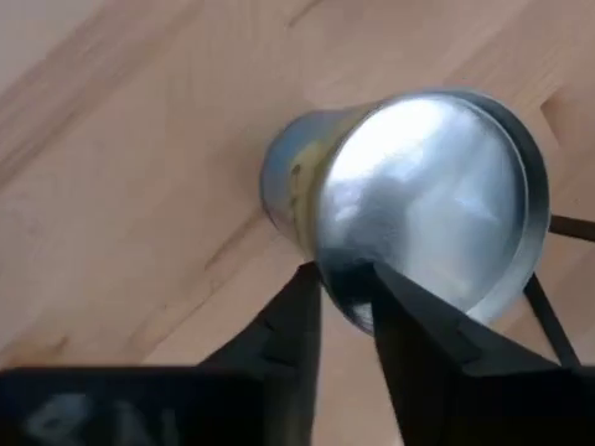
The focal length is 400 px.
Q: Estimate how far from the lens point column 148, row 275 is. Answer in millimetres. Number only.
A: 178
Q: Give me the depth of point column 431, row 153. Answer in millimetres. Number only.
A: 97
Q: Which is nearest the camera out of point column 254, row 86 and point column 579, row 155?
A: point column 254, row 86
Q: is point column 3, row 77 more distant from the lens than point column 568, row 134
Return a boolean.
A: False
